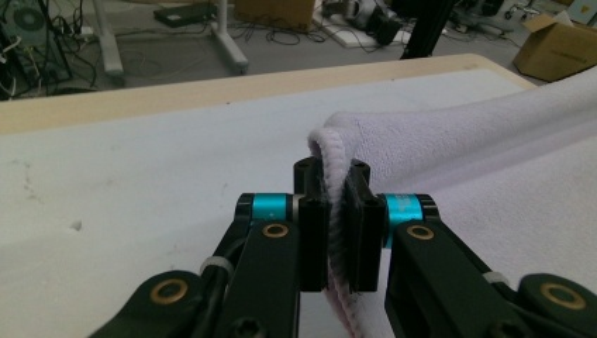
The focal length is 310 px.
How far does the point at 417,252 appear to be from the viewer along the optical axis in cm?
6.2

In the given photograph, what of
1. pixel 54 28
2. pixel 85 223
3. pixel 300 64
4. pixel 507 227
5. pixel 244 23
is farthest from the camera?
pixel 244 23

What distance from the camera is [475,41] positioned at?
8.514 ft

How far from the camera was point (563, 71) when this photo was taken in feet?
7.16

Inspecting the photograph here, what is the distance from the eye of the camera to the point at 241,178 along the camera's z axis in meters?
0.21

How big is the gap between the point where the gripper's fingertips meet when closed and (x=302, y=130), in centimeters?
15.2

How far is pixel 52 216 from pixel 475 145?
250 mm

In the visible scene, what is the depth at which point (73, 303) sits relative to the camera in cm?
13.7

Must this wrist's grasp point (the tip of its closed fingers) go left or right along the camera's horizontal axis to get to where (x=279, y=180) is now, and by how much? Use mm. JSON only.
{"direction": "left", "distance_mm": 23}

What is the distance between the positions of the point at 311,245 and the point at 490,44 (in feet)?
10.55

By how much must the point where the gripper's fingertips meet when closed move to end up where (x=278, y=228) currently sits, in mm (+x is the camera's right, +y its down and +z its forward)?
(-15, 8, -41)

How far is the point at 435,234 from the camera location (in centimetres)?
6.8

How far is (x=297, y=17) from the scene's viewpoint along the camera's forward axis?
2015 mm

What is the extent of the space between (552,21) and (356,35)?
1355 millimetres

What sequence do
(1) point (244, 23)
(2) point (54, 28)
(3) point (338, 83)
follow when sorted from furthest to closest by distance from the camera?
(1) point (244, 23), (2) point (54, 28), (3) point (338, 83)

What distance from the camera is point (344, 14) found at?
218.6cm

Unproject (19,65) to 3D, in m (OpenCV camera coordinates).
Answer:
(-1.056, -0.388, 1.149)

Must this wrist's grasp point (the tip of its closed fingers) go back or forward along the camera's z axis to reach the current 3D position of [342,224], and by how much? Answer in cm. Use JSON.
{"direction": "back", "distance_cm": 2.2}

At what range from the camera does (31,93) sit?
1178 mm

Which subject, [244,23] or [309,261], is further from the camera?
[244,23]

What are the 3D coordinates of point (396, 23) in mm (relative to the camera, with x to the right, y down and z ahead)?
(667, -976, 2046)

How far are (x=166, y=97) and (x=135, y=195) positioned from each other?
4.36 inches

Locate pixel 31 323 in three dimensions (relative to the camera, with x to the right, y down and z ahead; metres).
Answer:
(-0.113, 0.066, 0.129)

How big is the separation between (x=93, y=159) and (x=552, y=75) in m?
2.93

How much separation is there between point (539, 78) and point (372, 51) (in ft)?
4.36

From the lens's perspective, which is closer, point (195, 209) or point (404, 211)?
point (404, 211)
